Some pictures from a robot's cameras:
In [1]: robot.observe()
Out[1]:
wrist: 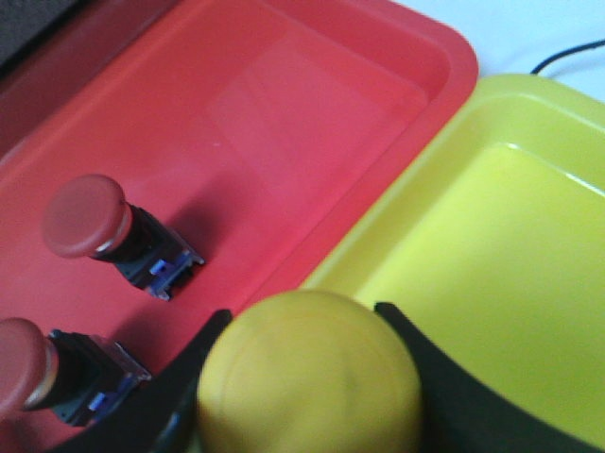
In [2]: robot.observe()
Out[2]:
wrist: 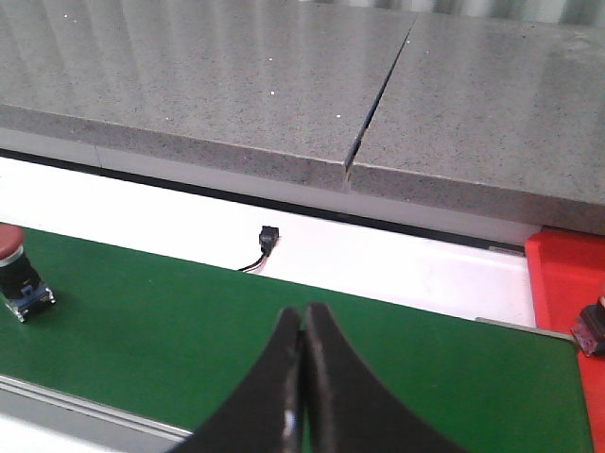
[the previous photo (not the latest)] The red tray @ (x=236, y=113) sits 29.8 centimetres from the camera.
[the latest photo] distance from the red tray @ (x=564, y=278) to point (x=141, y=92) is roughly 59.0 centimetres
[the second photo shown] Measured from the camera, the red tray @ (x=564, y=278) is 51.0 centimetres away.
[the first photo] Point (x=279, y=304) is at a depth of 8.4 centimetres.
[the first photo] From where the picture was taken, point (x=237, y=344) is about 8.0 centimetres away.
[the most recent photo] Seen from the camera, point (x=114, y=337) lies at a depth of 37.4 centimetres.
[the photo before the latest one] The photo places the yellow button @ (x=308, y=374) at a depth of 7.4 centimetres.
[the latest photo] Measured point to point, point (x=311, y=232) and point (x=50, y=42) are 61.1 centimetres apart.
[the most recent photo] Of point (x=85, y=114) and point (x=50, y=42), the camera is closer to point (x=85, y=114).
